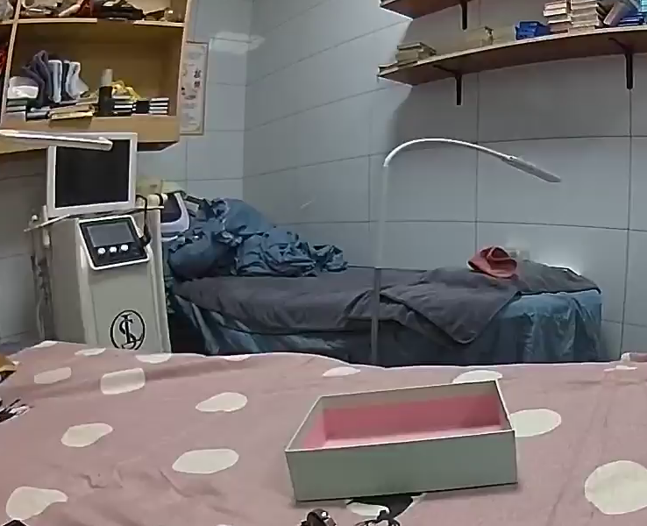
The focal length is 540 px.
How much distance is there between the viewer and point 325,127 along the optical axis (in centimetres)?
262.9

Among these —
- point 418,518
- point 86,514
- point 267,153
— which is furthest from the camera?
point 267,153

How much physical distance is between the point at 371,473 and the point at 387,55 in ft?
7.08

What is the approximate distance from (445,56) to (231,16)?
1.94 m

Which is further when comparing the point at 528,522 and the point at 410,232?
the point at 410,232

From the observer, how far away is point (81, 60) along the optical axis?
1.91m

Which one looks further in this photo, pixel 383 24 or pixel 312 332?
pixel 383 24

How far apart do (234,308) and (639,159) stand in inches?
55.49

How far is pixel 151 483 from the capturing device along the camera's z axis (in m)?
0.47

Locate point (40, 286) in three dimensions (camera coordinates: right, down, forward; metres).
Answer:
(-0.981, 0.027, 1.671)

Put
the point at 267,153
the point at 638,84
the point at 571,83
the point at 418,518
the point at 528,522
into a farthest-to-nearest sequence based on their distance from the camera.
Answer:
the point at 267,153 > the point at 571,83 > the point at 638,84 > the point at 418,518 > the point at 528,522

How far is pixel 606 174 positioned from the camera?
1.50 m

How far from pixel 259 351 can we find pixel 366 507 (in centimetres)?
134.1

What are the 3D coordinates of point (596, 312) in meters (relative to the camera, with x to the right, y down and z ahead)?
(0.730, 0.118, 1.313)

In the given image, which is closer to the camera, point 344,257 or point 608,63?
point 608,63

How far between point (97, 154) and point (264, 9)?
1.81 m

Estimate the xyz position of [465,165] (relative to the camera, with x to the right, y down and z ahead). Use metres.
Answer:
(0.514, -0.376, 1.953)

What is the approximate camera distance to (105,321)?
5.383ft

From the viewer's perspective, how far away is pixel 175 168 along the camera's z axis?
306.8 centimetres

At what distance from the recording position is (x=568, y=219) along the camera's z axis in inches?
63.69

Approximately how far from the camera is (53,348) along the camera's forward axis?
1.11m

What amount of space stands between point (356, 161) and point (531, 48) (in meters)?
1.04

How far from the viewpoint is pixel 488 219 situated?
1874 mm
